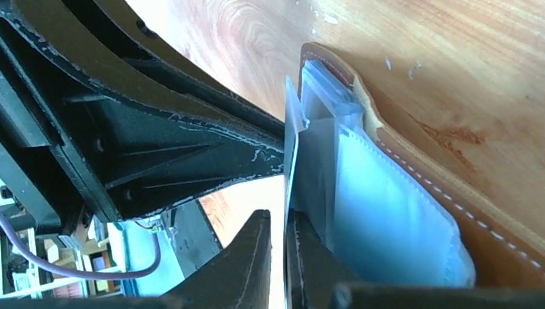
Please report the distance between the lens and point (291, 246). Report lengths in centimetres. Maybe 10.7 centimetres.
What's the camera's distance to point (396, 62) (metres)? About 0.145 metres from the camera.
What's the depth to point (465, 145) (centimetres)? It's roughly 12.5 centimetres from the lens.
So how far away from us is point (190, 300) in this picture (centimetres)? I'd say 7.2 centimetres.
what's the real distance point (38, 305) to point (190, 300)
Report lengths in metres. Straight line: 0.041 metres.
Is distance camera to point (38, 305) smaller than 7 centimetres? Yes.
